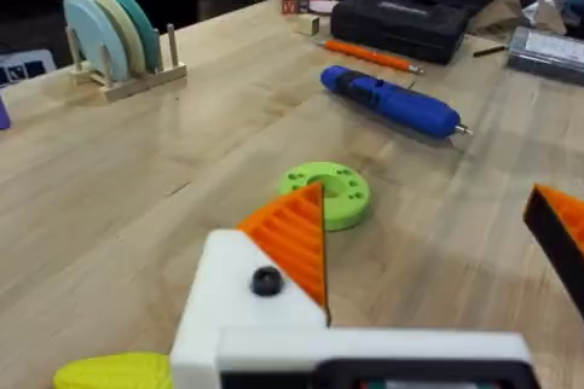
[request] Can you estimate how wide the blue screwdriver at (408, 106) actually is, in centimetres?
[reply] 4.4
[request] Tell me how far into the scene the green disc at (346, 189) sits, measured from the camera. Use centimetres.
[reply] 43.1
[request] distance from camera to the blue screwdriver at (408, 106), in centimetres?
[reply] 55.6
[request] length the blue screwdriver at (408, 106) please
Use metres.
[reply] 0.222
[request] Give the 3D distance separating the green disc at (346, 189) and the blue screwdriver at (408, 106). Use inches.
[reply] 7.1
